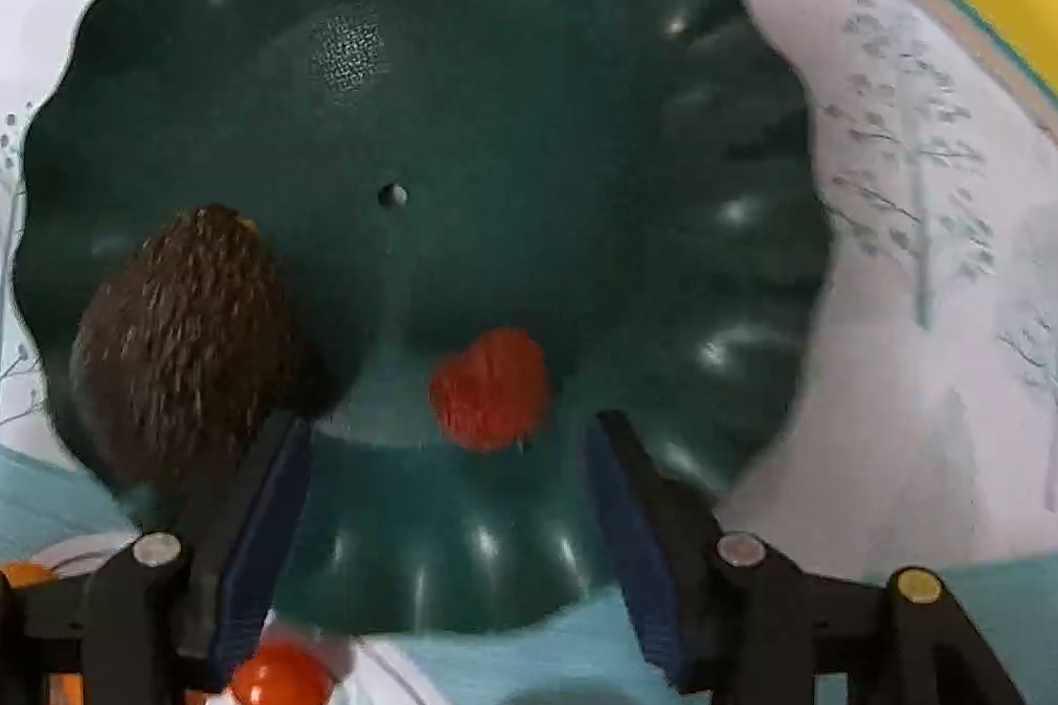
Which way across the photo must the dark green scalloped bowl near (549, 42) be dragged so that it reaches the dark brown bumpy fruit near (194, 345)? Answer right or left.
left
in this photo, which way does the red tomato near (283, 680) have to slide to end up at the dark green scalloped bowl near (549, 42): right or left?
right
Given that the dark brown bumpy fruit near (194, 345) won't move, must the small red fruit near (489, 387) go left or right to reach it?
left
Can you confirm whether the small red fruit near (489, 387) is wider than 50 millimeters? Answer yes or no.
No
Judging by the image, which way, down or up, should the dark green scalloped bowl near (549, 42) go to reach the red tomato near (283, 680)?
down
